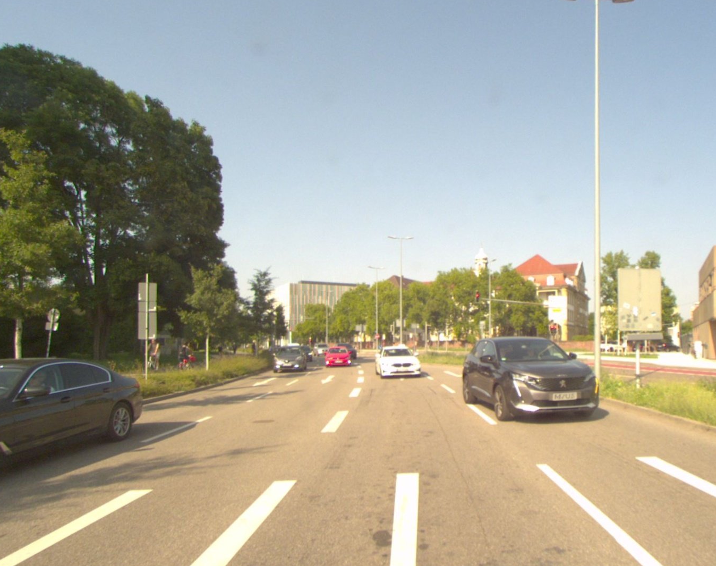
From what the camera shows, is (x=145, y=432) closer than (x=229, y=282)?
Yes

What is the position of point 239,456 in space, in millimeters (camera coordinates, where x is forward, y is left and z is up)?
(7470, 1778, -2687)

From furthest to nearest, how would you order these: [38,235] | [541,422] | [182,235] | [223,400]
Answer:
[182,235]
[223,400]
[38,235]
[541,422]

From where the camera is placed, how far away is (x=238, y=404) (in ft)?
47.7

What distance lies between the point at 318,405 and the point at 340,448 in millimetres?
5911

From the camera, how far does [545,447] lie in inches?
270

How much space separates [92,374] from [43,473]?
5.94ft

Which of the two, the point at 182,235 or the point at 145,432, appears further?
the point at 182,235

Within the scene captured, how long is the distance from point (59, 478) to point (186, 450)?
6.08ft

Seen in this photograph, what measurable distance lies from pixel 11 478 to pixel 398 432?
223 inches

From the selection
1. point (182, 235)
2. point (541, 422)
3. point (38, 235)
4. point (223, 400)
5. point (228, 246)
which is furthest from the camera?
point (182, 235)

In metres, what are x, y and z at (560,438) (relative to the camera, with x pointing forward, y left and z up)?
(7.36, -3.36, -2.56)

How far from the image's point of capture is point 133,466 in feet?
23.6

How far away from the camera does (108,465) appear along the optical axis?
7.35 meters

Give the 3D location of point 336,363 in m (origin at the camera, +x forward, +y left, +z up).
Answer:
(33.60, 1.29, -5.63)

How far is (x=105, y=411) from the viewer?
8.37 metres

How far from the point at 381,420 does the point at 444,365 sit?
21.1 m

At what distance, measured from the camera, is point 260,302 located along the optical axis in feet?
114

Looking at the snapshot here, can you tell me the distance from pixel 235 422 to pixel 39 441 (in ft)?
15.1

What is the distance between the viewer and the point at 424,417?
10.3 metres

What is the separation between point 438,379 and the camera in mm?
20871

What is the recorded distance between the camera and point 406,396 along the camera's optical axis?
14753mm

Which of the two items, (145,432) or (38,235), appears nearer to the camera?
(145,432)
